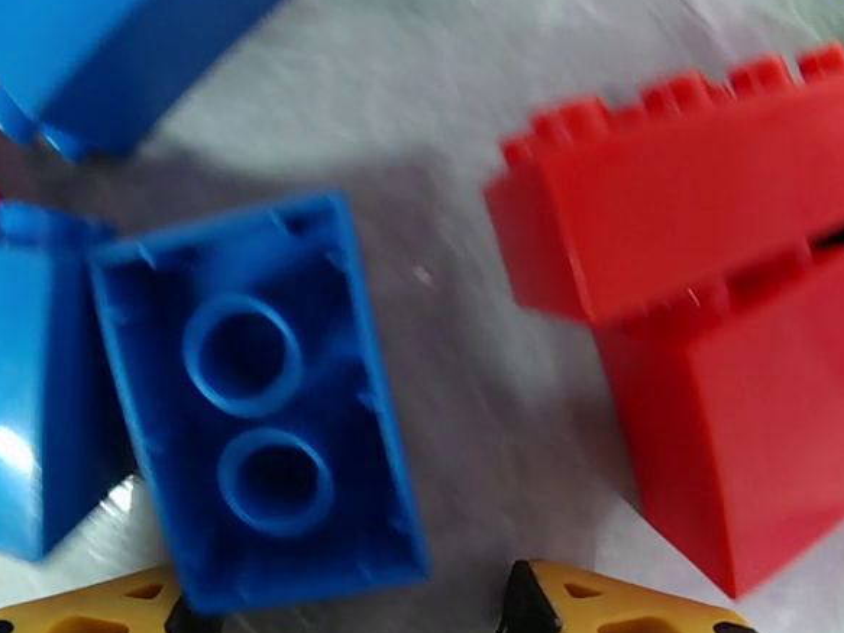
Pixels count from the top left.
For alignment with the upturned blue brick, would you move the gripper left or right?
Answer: Left, no doubt.
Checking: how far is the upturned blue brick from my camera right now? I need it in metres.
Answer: Looks like 0.073 m.
